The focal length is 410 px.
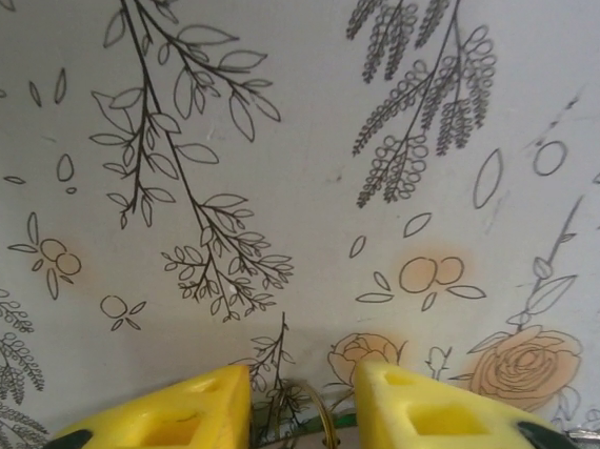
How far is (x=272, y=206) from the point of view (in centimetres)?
7.6

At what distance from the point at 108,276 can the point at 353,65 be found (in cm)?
6.2

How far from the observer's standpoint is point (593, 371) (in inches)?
3.93

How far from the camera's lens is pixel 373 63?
0.216ft

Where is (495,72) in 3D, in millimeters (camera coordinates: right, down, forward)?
(32, -25, 67)

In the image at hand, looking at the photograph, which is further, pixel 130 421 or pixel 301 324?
pixel 301 324

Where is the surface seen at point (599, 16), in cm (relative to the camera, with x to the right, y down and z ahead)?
(4.6, -3.2, 6.4)

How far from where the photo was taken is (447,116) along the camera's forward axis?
7.0cm

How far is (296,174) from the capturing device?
0.07 meters

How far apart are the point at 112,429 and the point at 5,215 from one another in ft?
0.14

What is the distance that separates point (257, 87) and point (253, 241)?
2.9 cm

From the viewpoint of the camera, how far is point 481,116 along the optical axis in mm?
70

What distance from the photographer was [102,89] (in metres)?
0.07

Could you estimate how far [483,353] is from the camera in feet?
0.31

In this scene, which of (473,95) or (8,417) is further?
(8,417)

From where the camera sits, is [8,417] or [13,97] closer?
[13,97]

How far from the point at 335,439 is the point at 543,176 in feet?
0.24
